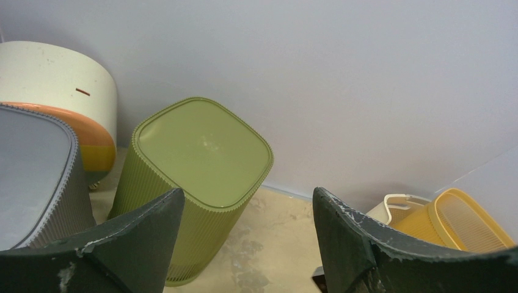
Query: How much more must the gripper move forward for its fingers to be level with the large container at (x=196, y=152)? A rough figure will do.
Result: Approx. 19 cm.
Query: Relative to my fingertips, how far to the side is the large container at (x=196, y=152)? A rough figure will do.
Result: 9 cm left or so.
